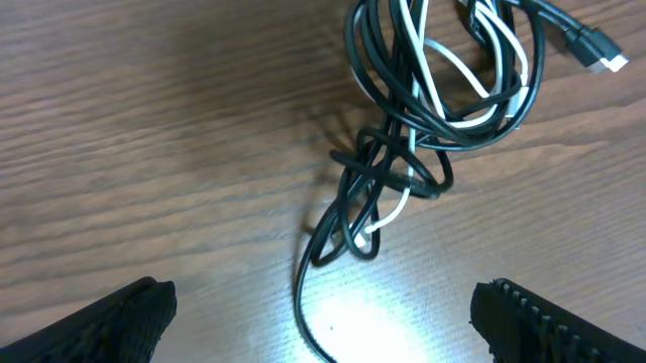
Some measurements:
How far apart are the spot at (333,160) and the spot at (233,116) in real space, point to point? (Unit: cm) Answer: About 6.4 centimetres.
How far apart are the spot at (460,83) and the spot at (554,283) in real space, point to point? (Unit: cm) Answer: About 14.6 centimetres.
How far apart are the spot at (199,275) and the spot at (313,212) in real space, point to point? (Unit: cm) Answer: About 7.8 centimetres.
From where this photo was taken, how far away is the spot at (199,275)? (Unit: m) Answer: I'd estimate 0.194 metres.
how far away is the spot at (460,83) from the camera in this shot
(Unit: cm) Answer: Its depth is about 20.1 centimetres.
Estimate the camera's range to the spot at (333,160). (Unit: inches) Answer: It's roughly 7.7 inches from the lens.
